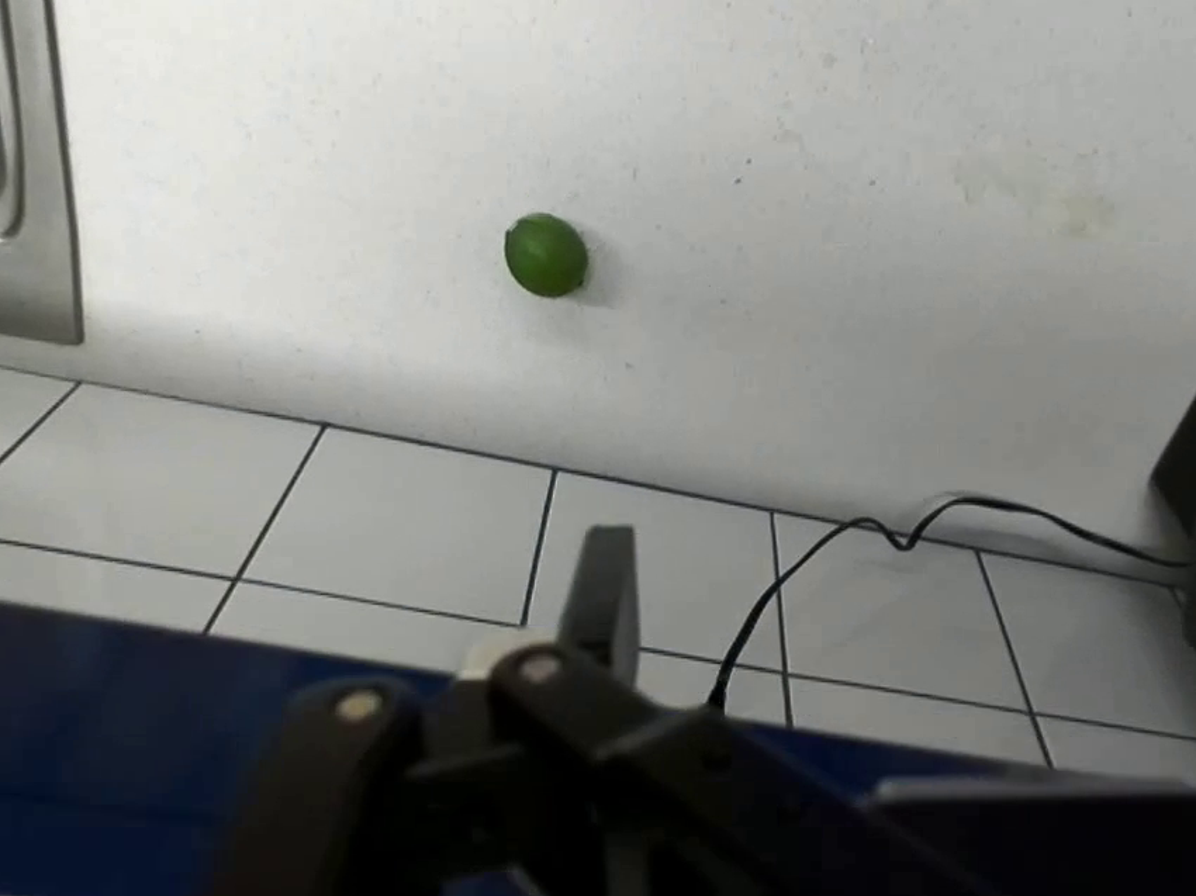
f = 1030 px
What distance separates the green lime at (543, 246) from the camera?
Roughly 30.1in.
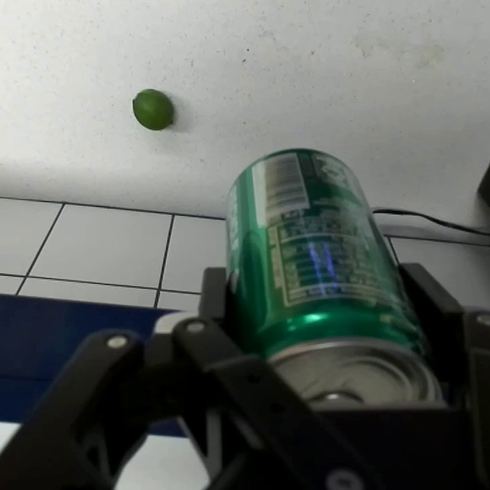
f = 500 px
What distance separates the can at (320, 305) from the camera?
Roughly 5.0in.
